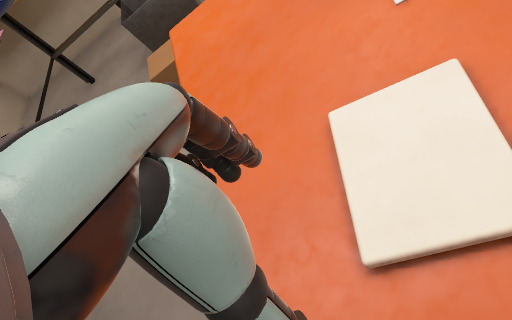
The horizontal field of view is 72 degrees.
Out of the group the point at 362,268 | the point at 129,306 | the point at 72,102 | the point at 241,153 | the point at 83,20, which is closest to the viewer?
the point at 241,153

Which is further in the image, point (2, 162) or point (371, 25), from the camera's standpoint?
point (371, 25)

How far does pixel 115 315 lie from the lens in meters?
1.790

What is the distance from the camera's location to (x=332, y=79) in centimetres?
54.5

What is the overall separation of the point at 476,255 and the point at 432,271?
0.042 metres

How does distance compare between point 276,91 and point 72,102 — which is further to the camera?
point 72,102

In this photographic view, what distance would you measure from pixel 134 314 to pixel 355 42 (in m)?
1.669

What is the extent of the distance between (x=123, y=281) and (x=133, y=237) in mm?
2023

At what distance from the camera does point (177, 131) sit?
112mm

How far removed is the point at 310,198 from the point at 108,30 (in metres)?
4.296

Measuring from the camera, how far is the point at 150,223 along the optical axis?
8.7cm

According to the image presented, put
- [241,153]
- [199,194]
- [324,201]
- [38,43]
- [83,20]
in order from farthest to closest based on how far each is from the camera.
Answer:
[83,20] > [38,43] > [324,201] > [241,153] > [199,194]

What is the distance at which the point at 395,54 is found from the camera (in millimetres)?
502

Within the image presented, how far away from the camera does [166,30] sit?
9.178ft

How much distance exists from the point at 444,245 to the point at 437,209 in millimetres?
36

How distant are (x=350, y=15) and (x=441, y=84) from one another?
9.45 inches

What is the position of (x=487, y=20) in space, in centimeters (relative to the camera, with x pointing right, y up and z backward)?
(29.2, 17.6, -44.8)

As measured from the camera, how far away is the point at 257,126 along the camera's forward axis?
1.926 ft

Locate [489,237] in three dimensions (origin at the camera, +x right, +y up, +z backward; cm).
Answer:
(21.2, -7.0, -32.2)

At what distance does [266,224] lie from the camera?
1.580 feet

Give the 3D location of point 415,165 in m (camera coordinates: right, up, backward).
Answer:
(0.175, -0.006, -0.389)

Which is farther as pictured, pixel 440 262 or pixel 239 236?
pixel 440 262

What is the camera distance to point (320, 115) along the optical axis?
1.717ft
